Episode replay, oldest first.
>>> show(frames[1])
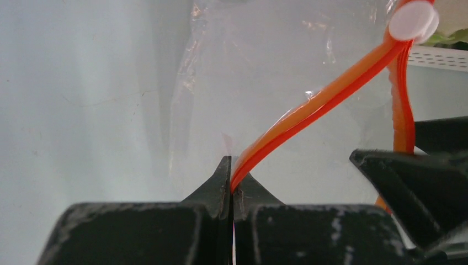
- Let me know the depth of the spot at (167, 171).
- about 38.5 centimeters
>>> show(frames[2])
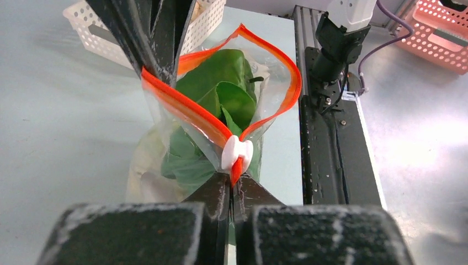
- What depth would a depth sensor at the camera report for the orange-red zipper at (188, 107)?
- about 12.3 centimeters
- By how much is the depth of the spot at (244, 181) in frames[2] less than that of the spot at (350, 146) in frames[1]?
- 27.3 centimeters
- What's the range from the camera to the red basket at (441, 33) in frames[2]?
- about 59.3 centimeters
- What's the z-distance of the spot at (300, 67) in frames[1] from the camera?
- about 37.8 centimeters
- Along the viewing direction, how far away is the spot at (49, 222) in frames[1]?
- about 39.2 centimeters
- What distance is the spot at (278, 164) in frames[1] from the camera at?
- about 38.0 centimeters
